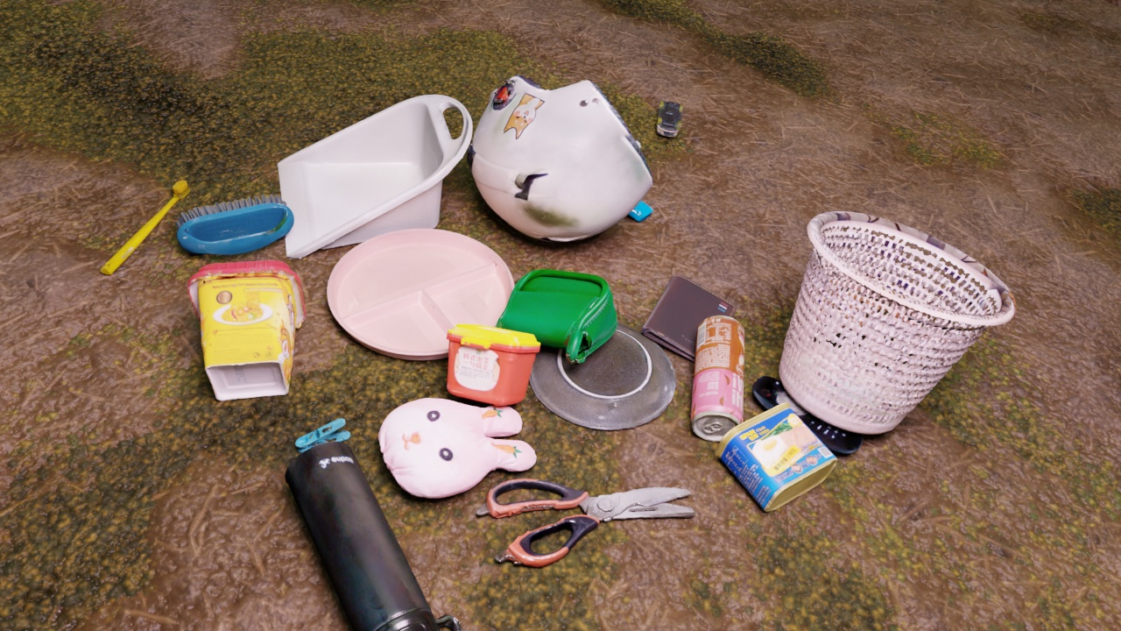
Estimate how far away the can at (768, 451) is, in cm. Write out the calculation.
Opposite edges: (745, 421), (805, 492)
Actual size across the view ≈ 10.1 cm
Size in the image = √((805 - 745)² + (492 - 421)²) = 93 px
Focal length ≈ 800 px
Distance = focal length × actual size / size in the image = 800 × 10.1 / 93 = 86.9 cm
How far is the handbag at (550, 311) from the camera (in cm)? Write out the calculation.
Opposite edges: (515, 285), (614, 333)
Actual size across the view ≈ 13.0 cm
Size in the image = √((614 - 515)² + (333 - 285)²) = 110 px
Distance = focal length × actual size / size in the image = 800 × 13.0 / 110 = 94.5 cm
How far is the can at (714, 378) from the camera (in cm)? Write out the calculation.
Opposite edges: (720, 315), (716, 441)
Actual size across the view ≈ 14.7 cm
Size in the image = √((720 - 716)² + (441 - 315)²) = 126 px
Distance = focal length × actual size / size in the image = 800 × 14.7 / 126 = 93.3 cm
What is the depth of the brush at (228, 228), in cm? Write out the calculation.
Opposite edges: (177, 238), (294, 218)
Actual size across the view ≈ 15.2 cm
Size in the image = √((294 - 177)² + (238 - 218)²) = 119 px
Distance = focal length × actual size / size in the image = 800 × 15.2 / 119 = 102.2 cm
